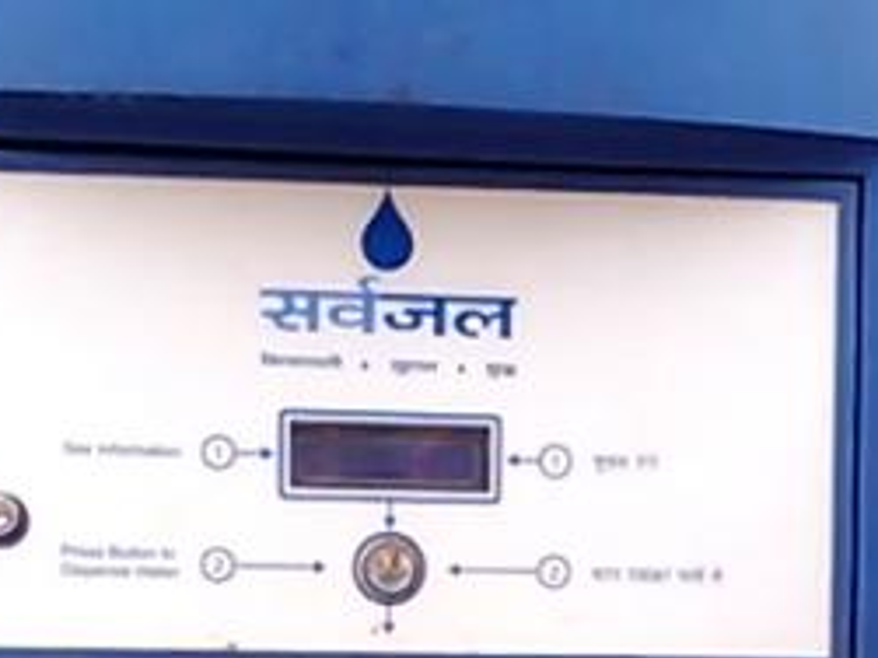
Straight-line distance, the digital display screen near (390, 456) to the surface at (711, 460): 0.17 m.
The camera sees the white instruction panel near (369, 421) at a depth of 2.05 m.
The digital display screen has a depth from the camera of 2.05 m.
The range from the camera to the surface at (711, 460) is 2.07 m.
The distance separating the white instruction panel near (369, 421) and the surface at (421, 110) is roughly 0.16 m.
